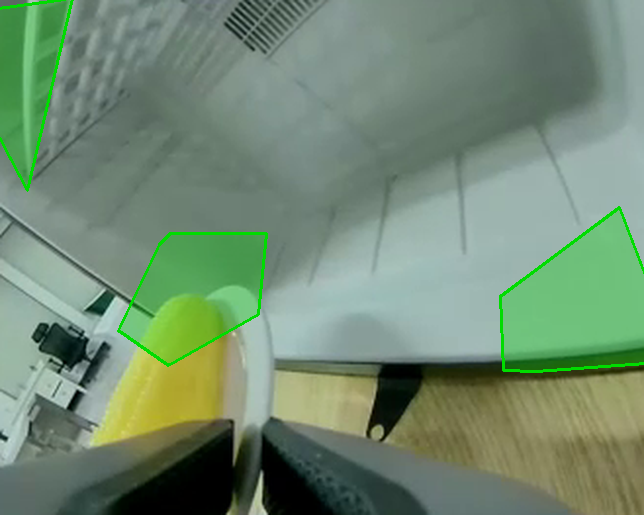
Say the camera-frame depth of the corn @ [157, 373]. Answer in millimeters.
Around 112 mm.
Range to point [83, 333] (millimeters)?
Around 3426 mm.
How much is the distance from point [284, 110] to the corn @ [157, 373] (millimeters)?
Around 267 mm.
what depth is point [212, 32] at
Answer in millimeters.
Around 229 mm.
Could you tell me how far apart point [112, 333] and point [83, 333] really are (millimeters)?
Around 1961 mm.
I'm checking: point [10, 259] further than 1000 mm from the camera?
Yes.
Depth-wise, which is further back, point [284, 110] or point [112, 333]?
Point [112, 333].
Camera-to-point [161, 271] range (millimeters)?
Around 260 mm.
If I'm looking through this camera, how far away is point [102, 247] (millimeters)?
Around 222 mm.
